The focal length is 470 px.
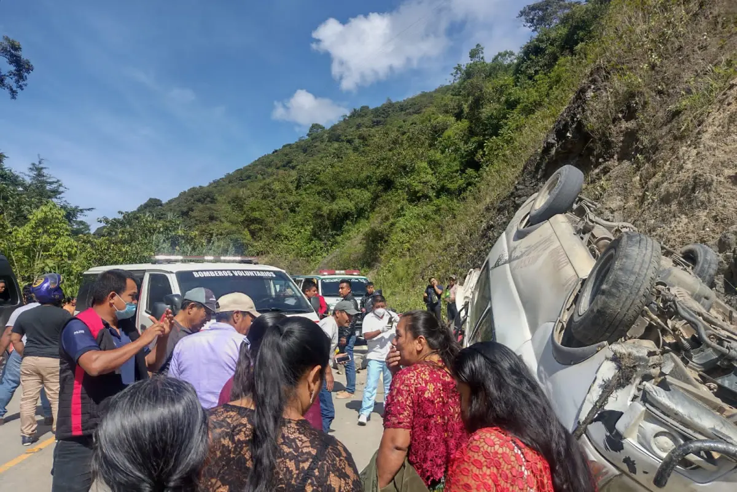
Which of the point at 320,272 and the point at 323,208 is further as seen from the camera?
the point at 323,208

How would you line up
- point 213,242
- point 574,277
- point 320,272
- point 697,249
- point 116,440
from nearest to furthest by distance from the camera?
point 116,440 → point 574,277 → point 697,249 → point 320,272 → point 213,242

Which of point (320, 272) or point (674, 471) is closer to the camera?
point (674, 471)

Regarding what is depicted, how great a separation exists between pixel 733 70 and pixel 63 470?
31.6 ft

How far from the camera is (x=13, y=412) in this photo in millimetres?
6793

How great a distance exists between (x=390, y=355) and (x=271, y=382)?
1393 mm

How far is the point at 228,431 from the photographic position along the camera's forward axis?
5.23 ft

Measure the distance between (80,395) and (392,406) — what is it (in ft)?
5.68

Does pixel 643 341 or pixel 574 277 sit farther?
pixel 574 277

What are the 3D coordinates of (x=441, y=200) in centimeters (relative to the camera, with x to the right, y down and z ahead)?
(318, -200, 2070)

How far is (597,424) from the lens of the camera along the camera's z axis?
7.43 feet

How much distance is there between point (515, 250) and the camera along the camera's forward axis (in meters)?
4.58

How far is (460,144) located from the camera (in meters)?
21.2

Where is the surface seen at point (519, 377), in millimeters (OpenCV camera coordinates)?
(551, 479, 1732)

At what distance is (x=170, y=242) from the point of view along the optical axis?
18531 millimetres

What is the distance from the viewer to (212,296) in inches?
145

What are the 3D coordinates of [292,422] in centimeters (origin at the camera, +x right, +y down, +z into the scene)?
(-26, 60, 161)

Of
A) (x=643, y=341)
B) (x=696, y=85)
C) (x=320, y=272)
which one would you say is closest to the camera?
(x=643, y=341)

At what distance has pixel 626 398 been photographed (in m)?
2.22

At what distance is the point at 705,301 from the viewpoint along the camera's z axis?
3.48 meters

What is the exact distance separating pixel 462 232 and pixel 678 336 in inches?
530

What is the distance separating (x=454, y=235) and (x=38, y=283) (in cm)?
1344

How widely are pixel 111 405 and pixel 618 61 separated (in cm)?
1157
